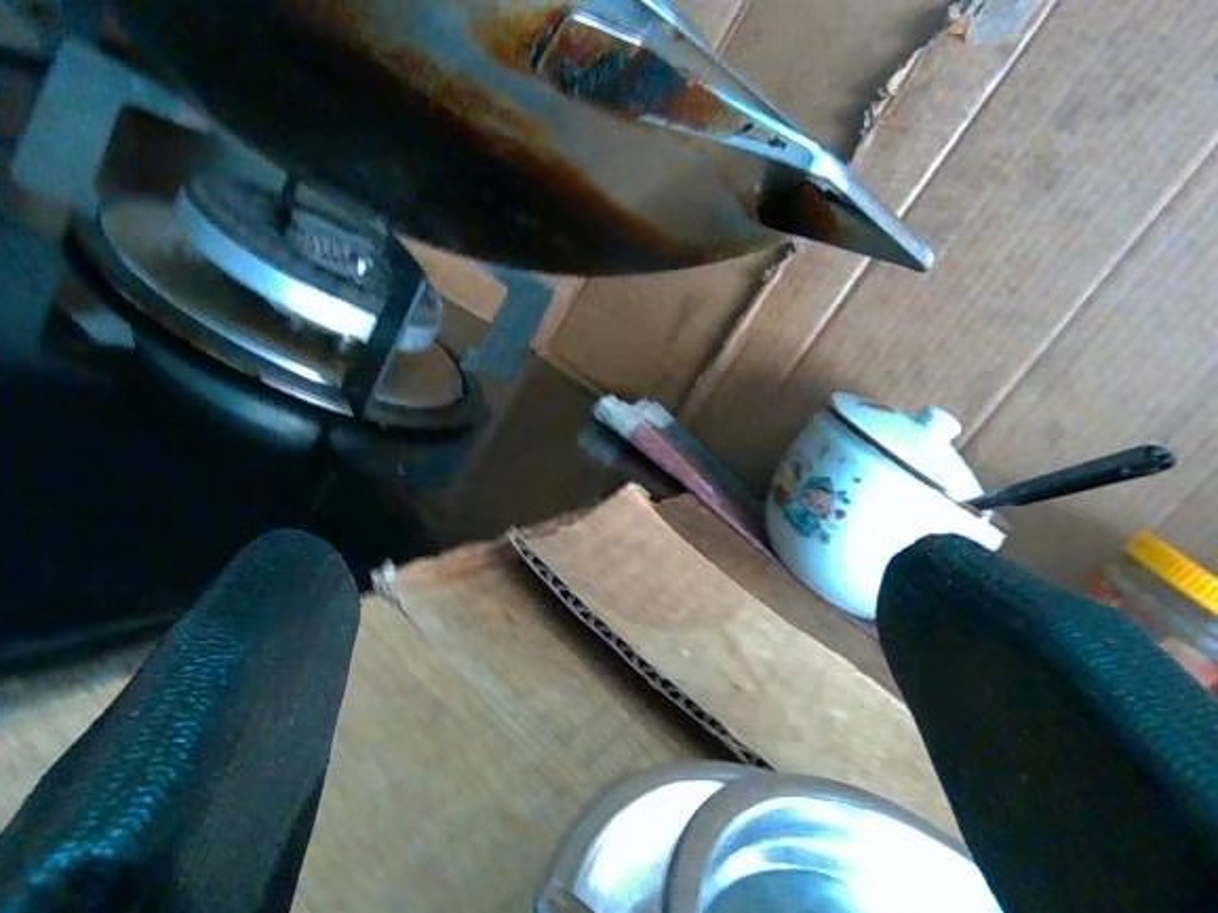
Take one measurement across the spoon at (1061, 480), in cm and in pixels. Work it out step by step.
True size: about 9.1 cm
Endpoints: (966, 504), (1172, 454)
Size in the image = sqrt((1172 - 966)^2 + (504 - 454)^2) = 212 px
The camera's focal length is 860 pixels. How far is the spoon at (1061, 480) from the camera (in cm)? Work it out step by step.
Depth = focal length * true size / size in the image = 860 * 9.1 / 212 = 36.9 cm
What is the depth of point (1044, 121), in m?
0.48
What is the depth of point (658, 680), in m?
0.25
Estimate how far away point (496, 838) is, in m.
0.17
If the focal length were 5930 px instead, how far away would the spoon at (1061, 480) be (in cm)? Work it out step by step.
Depth = focal length * true size / size in the image = 5930 * 9.1 / 212 = 254.5 cm
